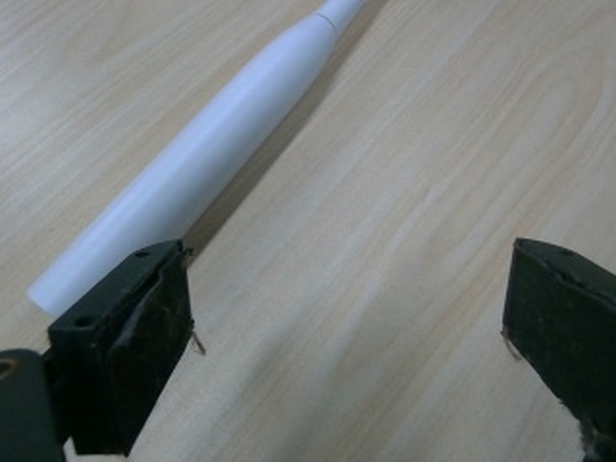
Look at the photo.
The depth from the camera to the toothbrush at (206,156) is 14 centimetres.
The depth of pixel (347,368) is 13 centimetres.
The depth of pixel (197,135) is 15 centimetres.
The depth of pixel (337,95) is 18 centimetres.
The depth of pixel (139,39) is 21 centimetres.
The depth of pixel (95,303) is 7 centimetres.
